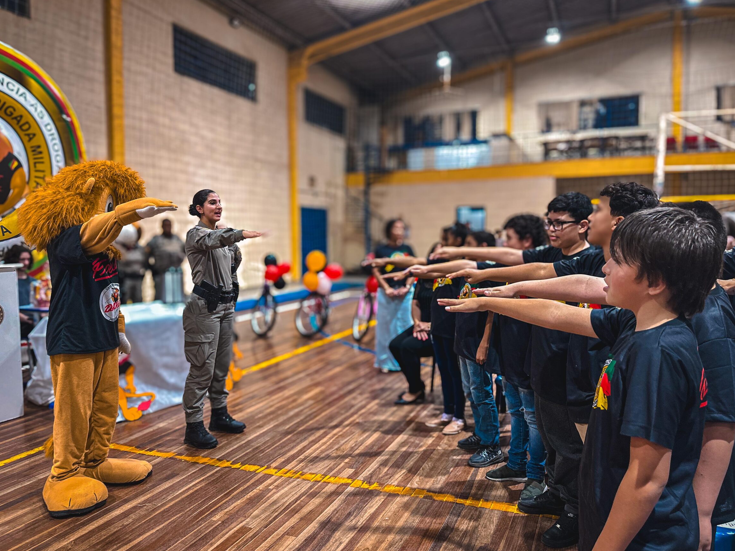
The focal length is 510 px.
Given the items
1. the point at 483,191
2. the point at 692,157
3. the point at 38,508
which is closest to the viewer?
the point at 38,508

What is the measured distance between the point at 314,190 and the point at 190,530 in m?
12.6

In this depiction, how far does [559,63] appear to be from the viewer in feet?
49.2

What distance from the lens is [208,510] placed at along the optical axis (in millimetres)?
2614

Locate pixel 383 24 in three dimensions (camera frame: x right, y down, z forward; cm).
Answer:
(37, -579, 1160)

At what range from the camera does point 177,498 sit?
8.97 feet

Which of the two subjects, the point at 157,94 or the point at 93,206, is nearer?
the point at 93,206

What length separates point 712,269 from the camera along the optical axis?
1127 millimetres

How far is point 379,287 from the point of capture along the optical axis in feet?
16.7

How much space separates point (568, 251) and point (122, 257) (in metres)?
2.51

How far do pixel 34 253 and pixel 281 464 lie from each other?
3.33 m

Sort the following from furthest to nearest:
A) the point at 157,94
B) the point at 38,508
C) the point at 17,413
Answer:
the point at 157,94, the point at 17,413, the point at 38,508

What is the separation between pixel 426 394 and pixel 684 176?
1237 centimetres

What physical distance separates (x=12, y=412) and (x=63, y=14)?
6.48m

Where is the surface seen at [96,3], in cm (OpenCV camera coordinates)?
(-432, -436, 817)

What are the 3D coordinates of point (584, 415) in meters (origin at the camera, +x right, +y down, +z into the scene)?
(0.93, 0.60, 2.15)

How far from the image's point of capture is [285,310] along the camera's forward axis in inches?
378

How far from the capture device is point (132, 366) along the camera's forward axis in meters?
4.08

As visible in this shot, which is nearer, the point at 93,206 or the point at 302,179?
the point at 93,206

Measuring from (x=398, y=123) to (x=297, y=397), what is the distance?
45.9ft

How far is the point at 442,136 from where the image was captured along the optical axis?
16.5 m

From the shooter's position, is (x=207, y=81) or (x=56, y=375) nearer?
(x=56, y=375)

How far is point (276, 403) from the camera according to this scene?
4288 mm
